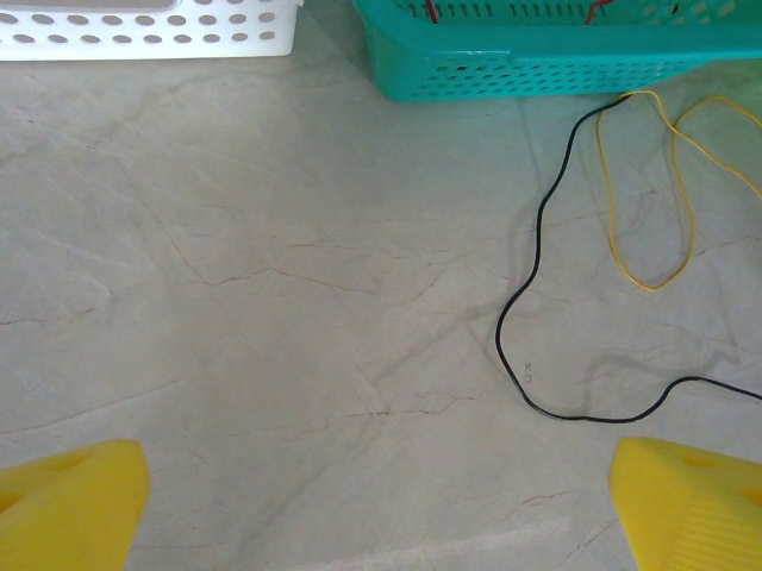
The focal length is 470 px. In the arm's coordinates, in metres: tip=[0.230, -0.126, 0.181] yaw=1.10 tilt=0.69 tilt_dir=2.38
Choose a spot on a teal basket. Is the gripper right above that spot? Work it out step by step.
Teal basket: pixel (493, 48)
Spot straight below the gripper: (305, 412)
Offset right in the image ≈ 0.061 m
Offset up in the image ≈ 0.147 m
Image right, in the arm's axes = (cos(yaw), sin(yaw)) = (cos(1.10), sin(1.10)) = (0.454, 0.891)
Image up, in the arm's axes = (-sin(yaw), cos(yaw)) = (-0.891, 0.454)
Move = offset right * image right + offset up * image up = 0.061 * (0.454, 0.891) + 0.147 * (-0.891, 0.454) = (-0.103, 0.121) m
Target = tip + move = (0.230, -0.126) + (-0.103, 0.121) = (0.127, -0.005) m
Length of the move = sqrt((-0.103)^2 + 0.121^2) = 0.159 m
Lined up (within 0.02 m)? 0.159 >= 0.02, so no
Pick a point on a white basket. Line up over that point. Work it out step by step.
White basket: pixel (192, 29)
Spot straight below the gripper: (305, 412)
Offset right in the image ≈ -0.066 m
Offset up in the image ≈ 0.192 m
Image right, in the arm's axes = (cos(yaw), sin(yaw)) = (cos(1.10), sin(1.10)) = (0.454, 0.891)
Image up, in the arm's axes = (-sin(yaw), cos(yaw)) = (-0.891, 0.454)
Move = offset right * image right + offset up * image up = -0.066 * (0.454, 0.891) + 0.192 * (-0.891, 0.454) = (-0.201, 0.028) m
Target = tip + move = (0.230, -0.126) + (-0.201, 0.028) = (0.029, -0.098) m
Length of the move = sqrt((-0.201)^2 + 0.028^2) = 0.203 m
Already lined up (within 0.02 m)? 0.203 >= 0.02, so no
